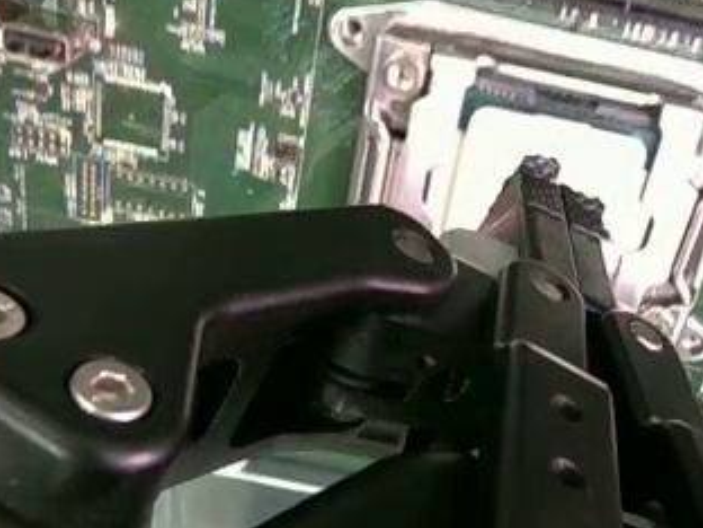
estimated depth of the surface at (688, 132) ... 18cm
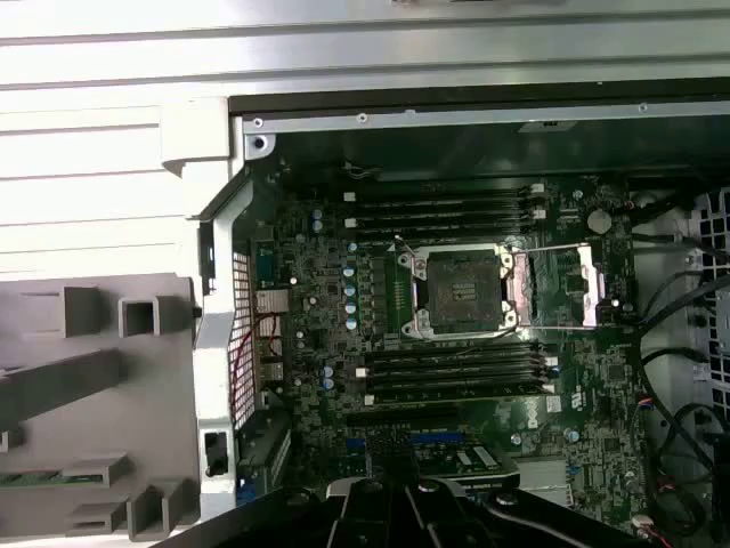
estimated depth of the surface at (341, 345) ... 36cm
